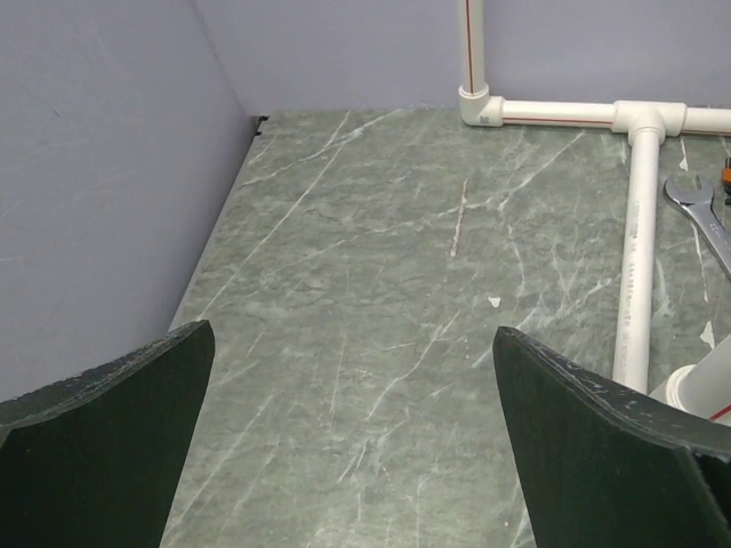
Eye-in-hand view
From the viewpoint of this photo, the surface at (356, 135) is 0.624 m away.
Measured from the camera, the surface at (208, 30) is 0.596 m away.
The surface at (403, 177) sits 0.570 m from the camera.
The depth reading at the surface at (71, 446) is 0.081 m.
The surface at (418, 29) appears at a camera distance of 0.536 m.
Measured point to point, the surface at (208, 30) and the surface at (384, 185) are 0.287 m apart.
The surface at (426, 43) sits 0.550 m from the camera.
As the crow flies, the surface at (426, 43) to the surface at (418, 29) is 0.020 m.
